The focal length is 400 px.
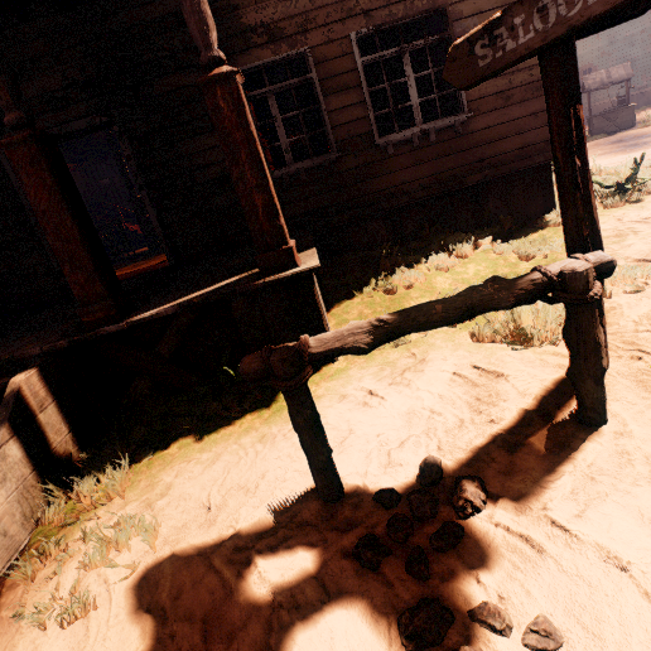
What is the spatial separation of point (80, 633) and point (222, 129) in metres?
3.27

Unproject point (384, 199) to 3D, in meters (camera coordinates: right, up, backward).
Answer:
(0.90, 1.95, -6.11)

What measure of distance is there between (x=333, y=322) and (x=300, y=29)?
4.14 meters

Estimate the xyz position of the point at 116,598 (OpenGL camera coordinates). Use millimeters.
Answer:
(-1046, -1355, -2121)

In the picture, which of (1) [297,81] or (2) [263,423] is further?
(1) [297,81]

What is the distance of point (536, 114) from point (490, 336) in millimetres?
4426

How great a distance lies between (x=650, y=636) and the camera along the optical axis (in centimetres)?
140

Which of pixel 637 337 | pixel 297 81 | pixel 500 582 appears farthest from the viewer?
pixel 297 81

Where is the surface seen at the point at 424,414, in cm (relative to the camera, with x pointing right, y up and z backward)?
(66, -58, -276)

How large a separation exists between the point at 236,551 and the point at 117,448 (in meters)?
1.69

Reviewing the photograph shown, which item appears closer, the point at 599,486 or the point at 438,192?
the point at 599,486

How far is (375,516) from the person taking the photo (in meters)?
2.14

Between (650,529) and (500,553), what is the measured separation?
598 millimetres

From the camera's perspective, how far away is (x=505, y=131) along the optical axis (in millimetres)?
5881

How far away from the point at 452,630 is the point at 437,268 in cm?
383

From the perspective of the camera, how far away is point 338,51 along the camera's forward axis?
5.36 metres

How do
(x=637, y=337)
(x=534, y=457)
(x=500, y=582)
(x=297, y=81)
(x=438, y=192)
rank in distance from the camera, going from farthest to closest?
(x=438, y=192), (x=297, y=81), (x=637, y=337), (x=534, y=457), (x=500, y=582)

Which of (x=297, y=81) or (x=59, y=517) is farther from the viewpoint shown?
(x=297, y=81)

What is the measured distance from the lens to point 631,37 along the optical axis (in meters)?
22.6

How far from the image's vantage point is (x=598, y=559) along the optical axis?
1660mm

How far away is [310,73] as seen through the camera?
17.7ft

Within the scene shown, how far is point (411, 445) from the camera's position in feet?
8.30

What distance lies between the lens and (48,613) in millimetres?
2159
